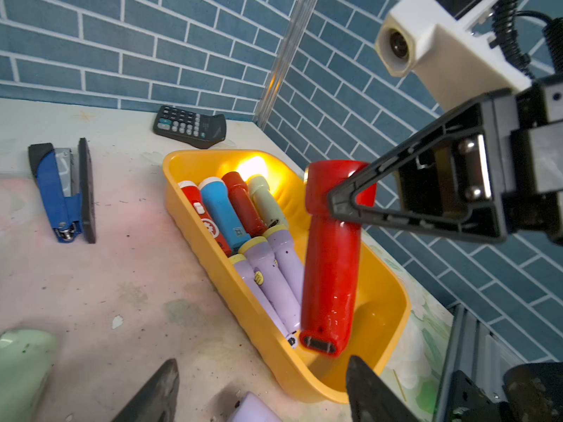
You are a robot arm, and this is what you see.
If you measured from the camera, would the held flashlight located at (331, 263) or point (126, 328) be closer?
[A] point (126, 328)
[B] the held flashlight located at (331, 263)
B
please estimate depth for point (232, 248)
[A] 60cm
[B] 31cm
B
Given 40cm, is point (62, 332) nearer the camera than that?
[A] No
[B] Yes
B
What margin of depth does point (257, 218) have over point (451, 151)?
[A] 23cm
[B] 48cm
[C] 5cm
[D] 11cm
A
Answer this for the image: point (511, 181) closer to the camera than point (92, 212)?
[A] No
[B] Yes
B
